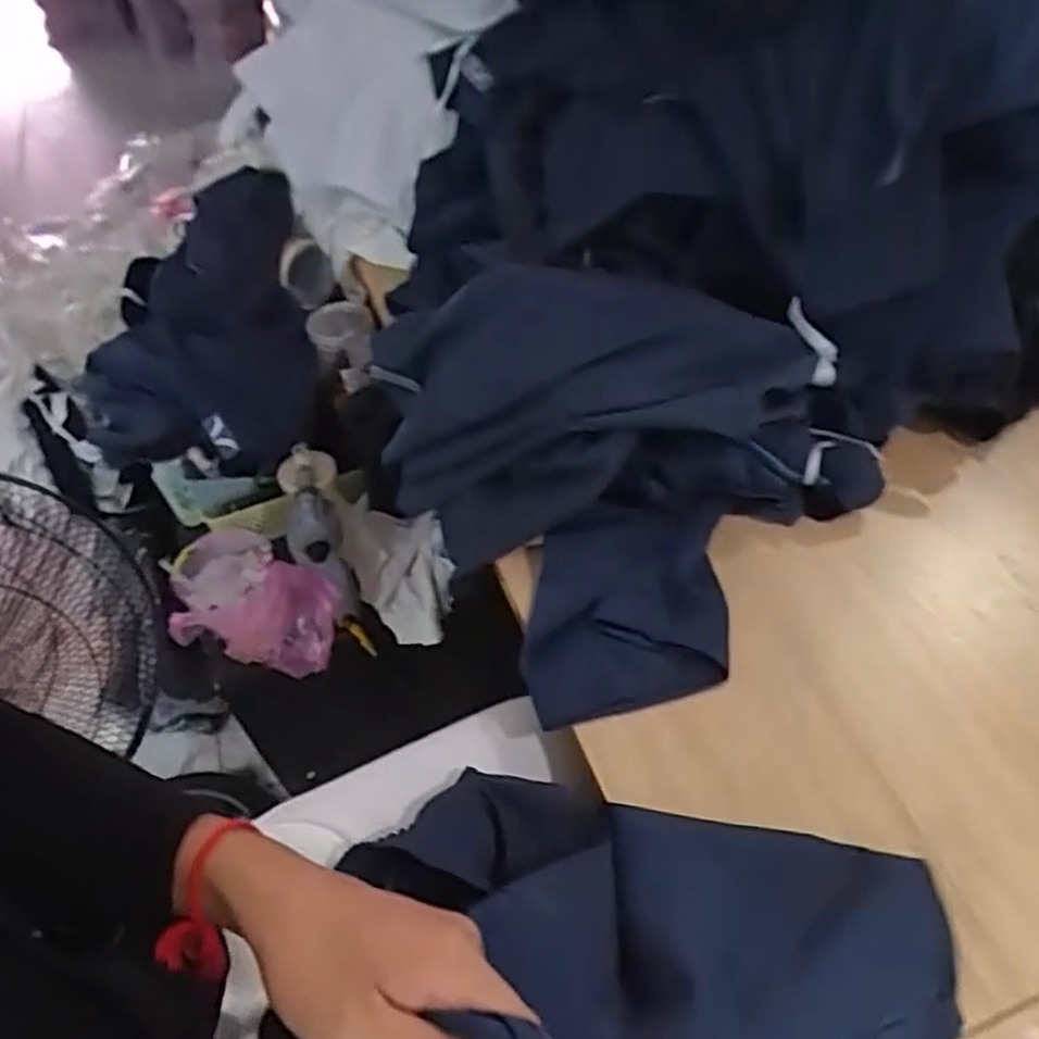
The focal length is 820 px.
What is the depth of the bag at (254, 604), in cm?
102.1
